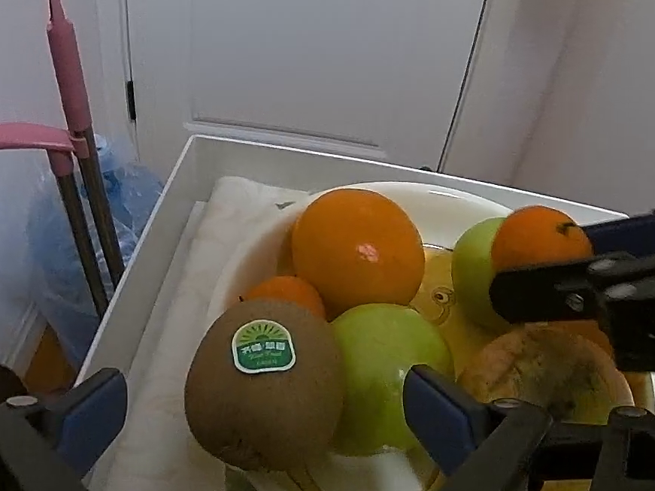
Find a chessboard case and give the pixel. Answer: No chessboard case visible.
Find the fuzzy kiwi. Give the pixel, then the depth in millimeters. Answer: column 265, row 392, 156mm
